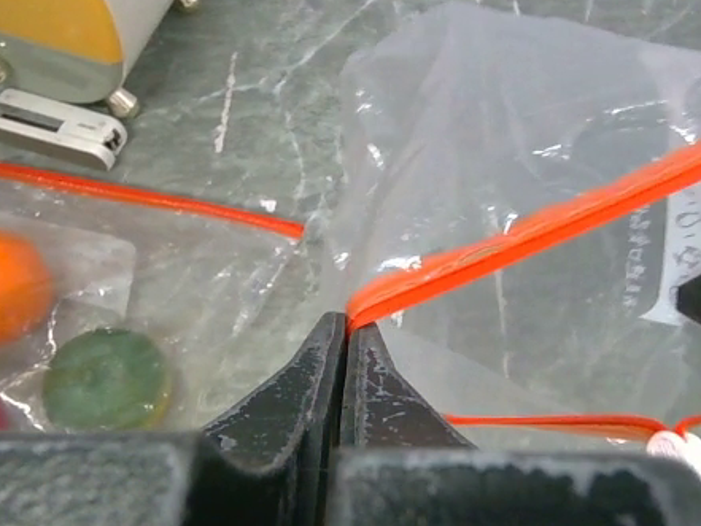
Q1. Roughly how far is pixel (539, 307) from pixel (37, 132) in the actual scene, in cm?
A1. Just about 40.9 cm.

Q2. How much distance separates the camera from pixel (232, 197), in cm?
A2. Estimated at 49.7 cm.

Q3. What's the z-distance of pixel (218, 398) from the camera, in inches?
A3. It's 17.2 in away.

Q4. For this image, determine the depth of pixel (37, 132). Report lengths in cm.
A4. I'd say 48.7 cm.

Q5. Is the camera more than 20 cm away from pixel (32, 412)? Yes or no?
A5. Yes

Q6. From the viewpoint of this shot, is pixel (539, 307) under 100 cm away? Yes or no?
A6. Yes

